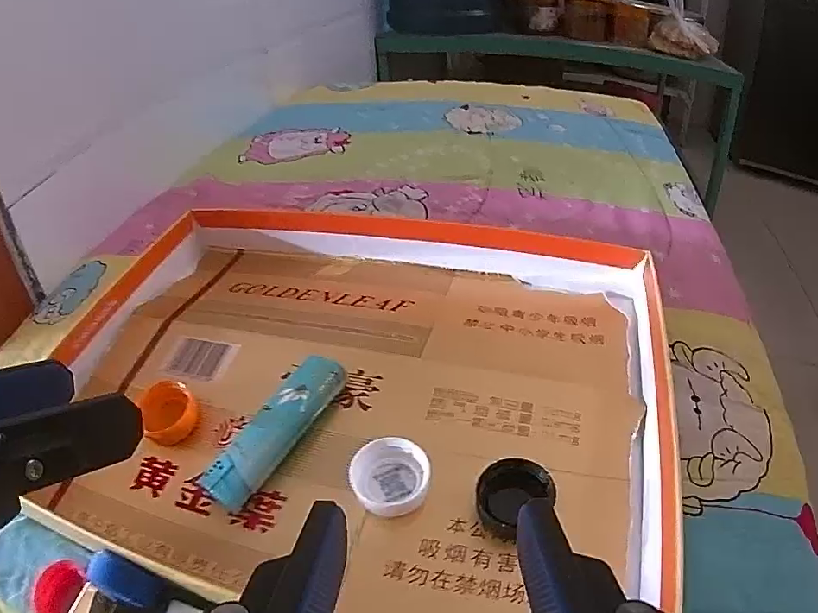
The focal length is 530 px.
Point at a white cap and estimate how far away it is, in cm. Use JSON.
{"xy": [389, 476], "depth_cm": 20.8}
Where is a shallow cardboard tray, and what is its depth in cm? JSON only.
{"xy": [663, 396], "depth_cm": 20.9}
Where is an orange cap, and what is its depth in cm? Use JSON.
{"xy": [169, 411], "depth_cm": 23.1}
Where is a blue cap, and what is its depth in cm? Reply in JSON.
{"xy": [124, 578], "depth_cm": 15.4}
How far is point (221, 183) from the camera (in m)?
0.437
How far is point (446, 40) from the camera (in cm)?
97.4
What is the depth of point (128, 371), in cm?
25.2
